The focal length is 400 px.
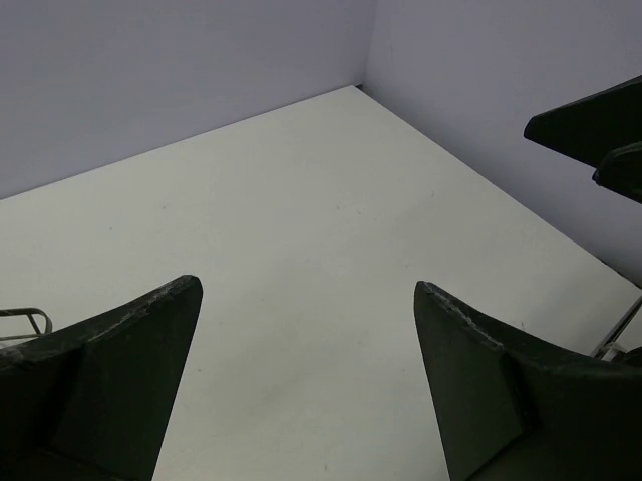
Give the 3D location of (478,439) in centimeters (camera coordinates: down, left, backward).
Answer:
(4.5, -3.6, -8.9)

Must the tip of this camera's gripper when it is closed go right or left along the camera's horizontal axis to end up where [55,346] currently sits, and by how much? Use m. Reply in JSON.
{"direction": "left", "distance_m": 0.049}

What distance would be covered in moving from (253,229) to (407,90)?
503 mm

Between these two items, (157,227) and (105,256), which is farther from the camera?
(157,227)

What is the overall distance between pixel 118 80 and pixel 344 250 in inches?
16.94

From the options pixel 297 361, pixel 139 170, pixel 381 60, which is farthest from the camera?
pixel 381 60

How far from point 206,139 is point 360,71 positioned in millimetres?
421

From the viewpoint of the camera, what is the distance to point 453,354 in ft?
0.345

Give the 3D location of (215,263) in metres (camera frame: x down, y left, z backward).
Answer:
(0.027, 0.150, -0.559)

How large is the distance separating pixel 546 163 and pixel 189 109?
642 mm

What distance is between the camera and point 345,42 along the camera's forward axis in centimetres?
83.8

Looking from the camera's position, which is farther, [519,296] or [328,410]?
[519,296]

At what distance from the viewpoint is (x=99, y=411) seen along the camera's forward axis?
0.279ft

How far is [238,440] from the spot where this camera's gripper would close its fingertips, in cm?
33.8

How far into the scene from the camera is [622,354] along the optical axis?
0.504 m

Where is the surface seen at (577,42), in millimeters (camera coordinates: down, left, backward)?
(-300, -380, -578)

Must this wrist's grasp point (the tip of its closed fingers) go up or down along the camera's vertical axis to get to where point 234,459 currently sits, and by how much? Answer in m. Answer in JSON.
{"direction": "down", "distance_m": 0.206}

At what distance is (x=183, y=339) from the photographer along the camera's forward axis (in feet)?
0.444

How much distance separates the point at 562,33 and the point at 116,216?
72.9 centimetres

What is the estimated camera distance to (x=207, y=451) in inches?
15.97

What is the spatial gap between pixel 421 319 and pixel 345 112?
77.0cm

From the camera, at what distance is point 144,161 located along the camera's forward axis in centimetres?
68.0

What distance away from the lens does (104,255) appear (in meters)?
0.549

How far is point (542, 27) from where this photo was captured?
1.985 feet

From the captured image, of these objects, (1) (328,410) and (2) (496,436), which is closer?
(2) (496,436)

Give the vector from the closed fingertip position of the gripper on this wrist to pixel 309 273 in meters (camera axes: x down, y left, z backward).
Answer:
(0.025, 0.010, -0.415)

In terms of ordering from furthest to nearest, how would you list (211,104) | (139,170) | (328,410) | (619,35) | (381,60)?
(381,60) → (211,104) → (139,170) → (619,35) → (328,410)
